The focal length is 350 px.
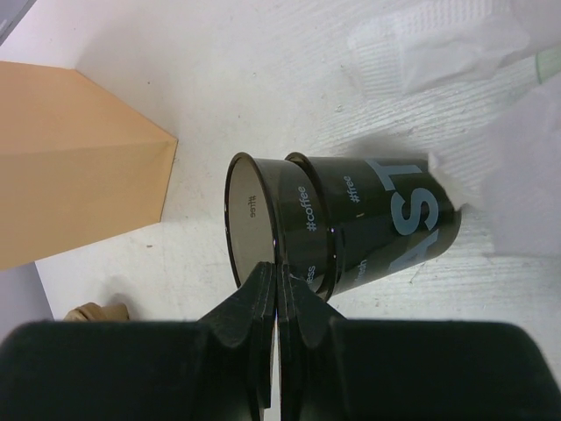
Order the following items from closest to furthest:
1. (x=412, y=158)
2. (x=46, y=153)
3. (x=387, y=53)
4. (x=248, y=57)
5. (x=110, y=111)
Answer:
(x=387, y=53) < (x=412, y=158) < (x=46, y=153) < (x=248, y=57) < (x=110, y=111)

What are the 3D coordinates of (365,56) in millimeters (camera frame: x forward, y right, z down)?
(64, 16, -29)

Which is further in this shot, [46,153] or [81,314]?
[81,314]

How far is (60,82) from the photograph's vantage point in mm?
387

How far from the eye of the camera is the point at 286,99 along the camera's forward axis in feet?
0.940

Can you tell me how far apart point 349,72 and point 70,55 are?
39.0 cm

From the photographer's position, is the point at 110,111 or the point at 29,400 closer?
the point at 29,400

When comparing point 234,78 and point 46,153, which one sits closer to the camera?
point 46,153

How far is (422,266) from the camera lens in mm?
255

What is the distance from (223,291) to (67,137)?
214 mm

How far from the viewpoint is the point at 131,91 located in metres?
0.394

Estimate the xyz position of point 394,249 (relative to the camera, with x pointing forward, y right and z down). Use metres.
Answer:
(0.188, 0.063, 0.022)

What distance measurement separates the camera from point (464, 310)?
0.245 meters

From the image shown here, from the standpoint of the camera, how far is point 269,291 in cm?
10.9

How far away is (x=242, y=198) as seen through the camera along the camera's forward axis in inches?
8.17

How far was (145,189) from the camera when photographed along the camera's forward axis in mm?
368

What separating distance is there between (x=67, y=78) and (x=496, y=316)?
1.613ft

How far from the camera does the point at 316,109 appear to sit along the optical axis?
0.898ft

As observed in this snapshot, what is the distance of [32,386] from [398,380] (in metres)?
0.038

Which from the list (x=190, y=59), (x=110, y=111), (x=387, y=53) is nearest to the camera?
(x=387, y=53)

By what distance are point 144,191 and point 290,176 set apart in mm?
253

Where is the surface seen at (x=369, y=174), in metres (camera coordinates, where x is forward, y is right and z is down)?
(0.191, 0.050, -0.019)

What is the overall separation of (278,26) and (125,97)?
0.220 m
